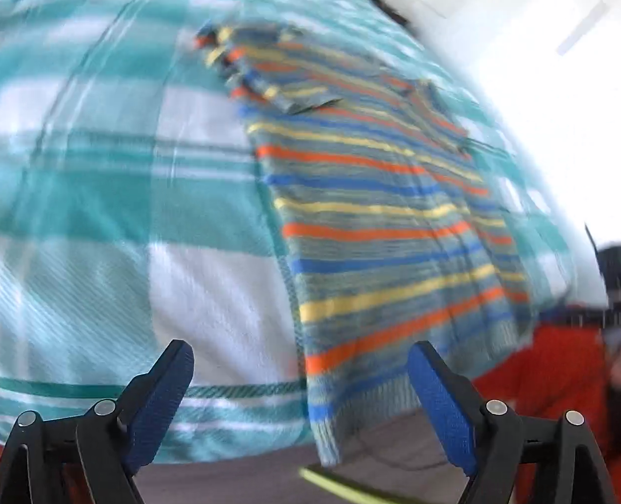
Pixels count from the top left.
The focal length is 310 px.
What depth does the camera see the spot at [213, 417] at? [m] 0.114 metres
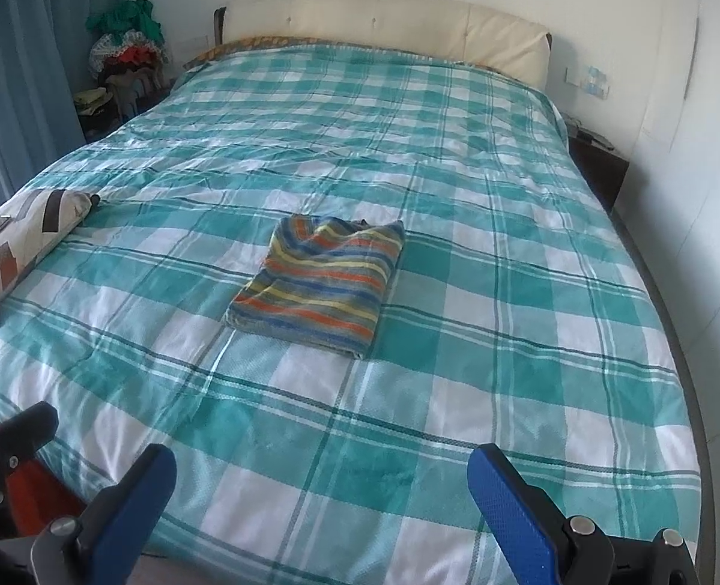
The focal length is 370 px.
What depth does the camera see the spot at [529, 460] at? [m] 0.328 metres
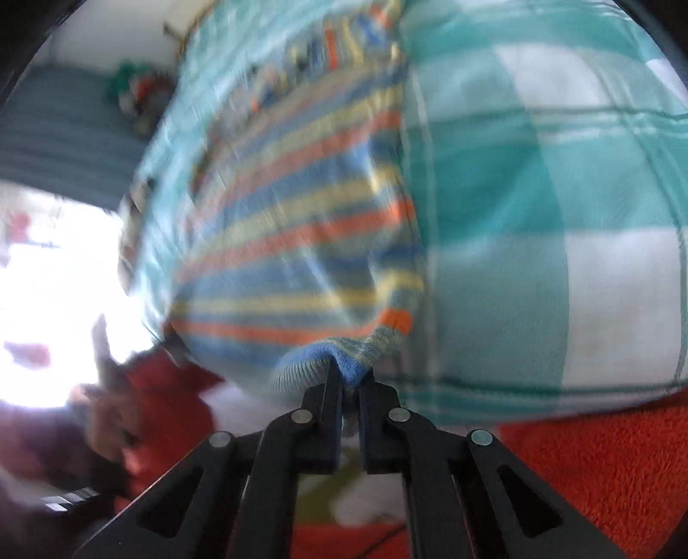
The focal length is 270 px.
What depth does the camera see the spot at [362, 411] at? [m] 0.088 metres
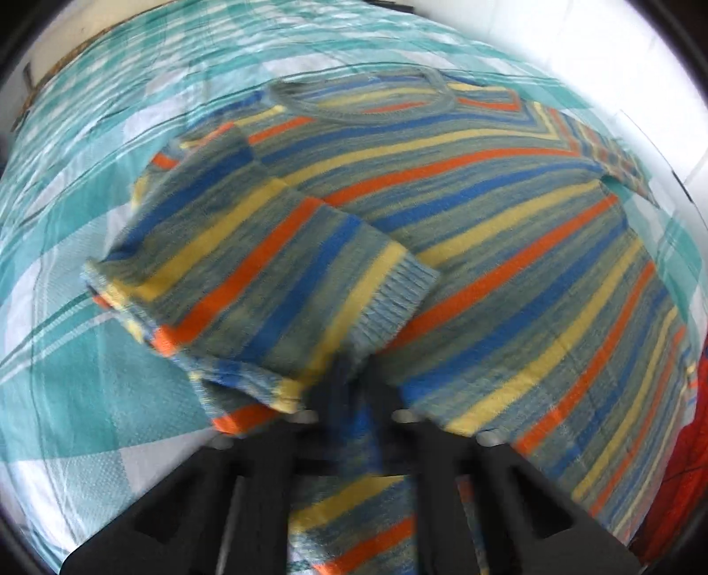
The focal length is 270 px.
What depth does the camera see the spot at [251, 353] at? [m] 0.089 metres
